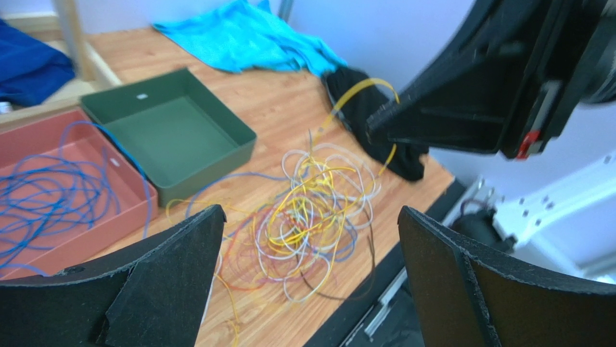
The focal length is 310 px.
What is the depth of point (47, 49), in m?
0.503
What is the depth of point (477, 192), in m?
0.737
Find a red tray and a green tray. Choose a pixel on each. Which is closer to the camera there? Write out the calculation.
Red tray: pixel (31, 140), depth ≈ 41.9 cm
Green tray: pixel (176, 128), depth ≈ 55.0 cm
Comparison: 41.9 < 55.0
Closer: red tray
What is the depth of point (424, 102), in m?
0.189
